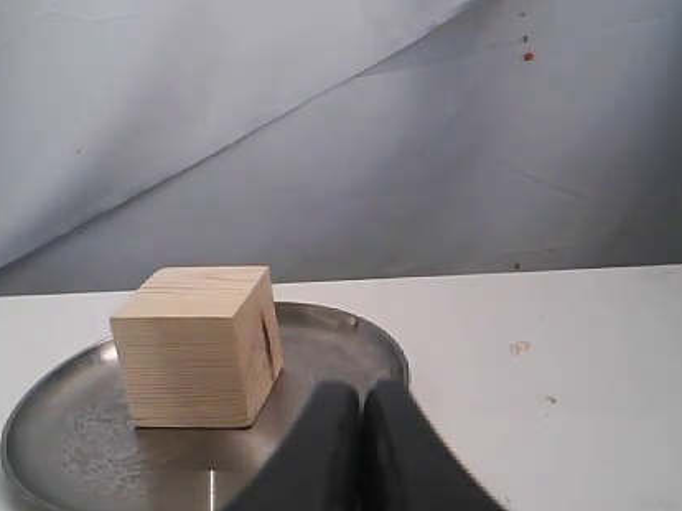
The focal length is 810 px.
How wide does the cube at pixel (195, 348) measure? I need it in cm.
11.2 cm
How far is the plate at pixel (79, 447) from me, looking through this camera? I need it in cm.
50.7 cm
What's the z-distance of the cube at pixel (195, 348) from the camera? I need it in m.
0.491 m
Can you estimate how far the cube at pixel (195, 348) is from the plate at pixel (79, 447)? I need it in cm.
9.8 cm
